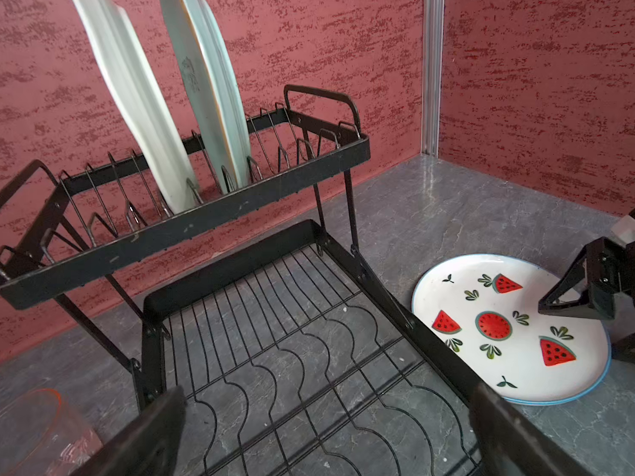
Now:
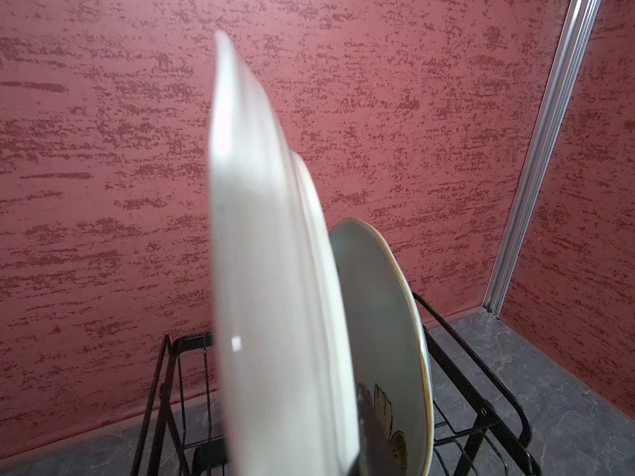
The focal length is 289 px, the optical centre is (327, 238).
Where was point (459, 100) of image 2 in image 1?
out of view
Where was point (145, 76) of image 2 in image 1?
out of view
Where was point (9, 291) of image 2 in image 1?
out of view
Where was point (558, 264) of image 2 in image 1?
[472, 78]
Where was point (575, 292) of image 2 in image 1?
[490, 100]
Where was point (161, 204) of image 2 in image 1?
[27, 78]
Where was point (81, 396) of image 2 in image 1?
hidden
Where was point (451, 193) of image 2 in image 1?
[349, 25]
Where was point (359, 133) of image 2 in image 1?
out of view
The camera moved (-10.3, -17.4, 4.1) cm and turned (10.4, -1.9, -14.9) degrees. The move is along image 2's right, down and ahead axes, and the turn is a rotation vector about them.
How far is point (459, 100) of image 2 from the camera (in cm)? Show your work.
In image 1: out of view, so can't triangulate
Estimated depth: about 50.8 cm
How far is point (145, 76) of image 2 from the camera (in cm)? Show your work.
In image 1: out of view, so can't triangulate
Estimated depth: about 32.5 cm
